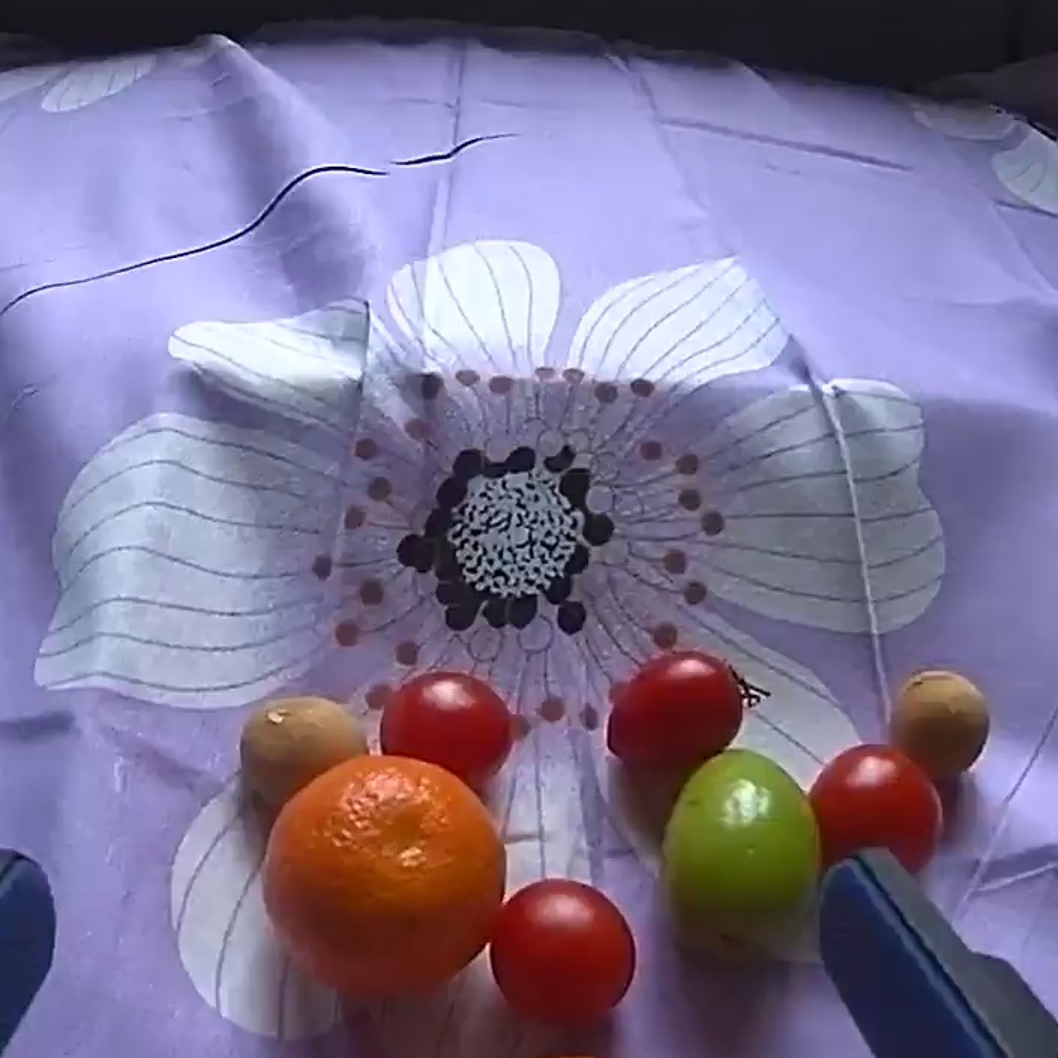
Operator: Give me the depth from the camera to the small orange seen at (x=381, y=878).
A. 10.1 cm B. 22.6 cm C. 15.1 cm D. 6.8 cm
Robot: C. 15.1 cm
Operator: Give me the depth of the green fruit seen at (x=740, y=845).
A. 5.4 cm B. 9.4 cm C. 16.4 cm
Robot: C. 16.4 cm
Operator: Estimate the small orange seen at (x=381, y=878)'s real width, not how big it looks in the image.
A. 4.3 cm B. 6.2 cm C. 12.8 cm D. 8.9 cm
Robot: A. 4.3 cm
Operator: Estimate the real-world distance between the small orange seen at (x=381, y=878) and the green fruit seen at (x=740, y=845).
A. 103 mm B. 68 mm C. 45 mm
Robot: B. 68 mm
